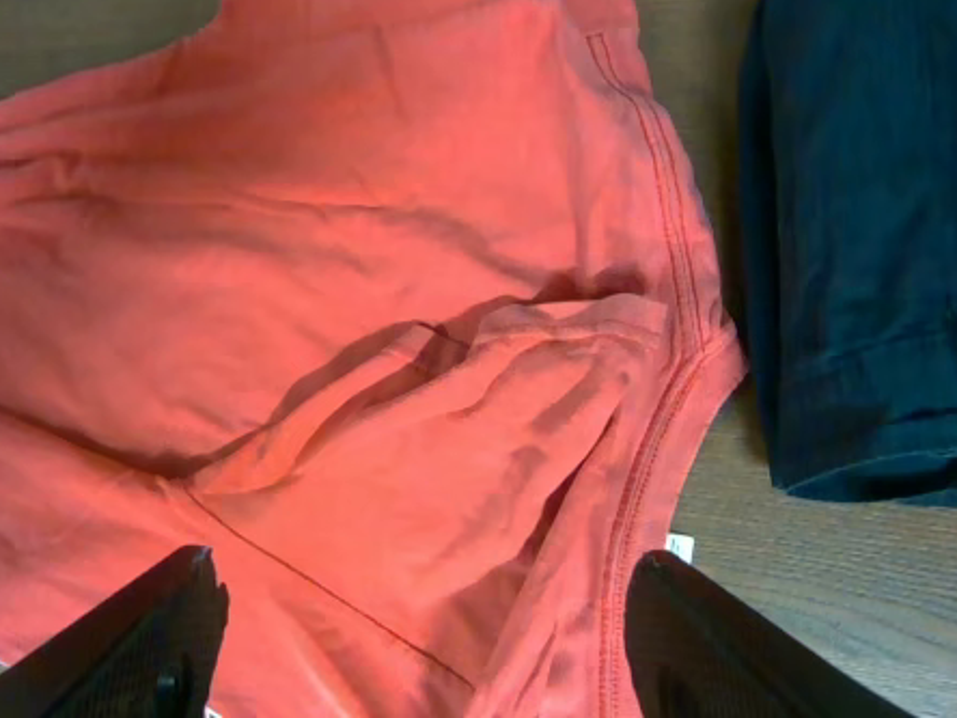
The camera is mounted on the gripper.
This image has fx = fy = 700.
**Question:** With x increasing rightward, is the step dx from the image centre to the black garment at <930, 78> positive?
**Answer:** yes

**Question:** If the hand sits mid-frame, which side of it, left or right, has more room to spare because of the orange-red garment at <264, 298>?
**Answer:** right

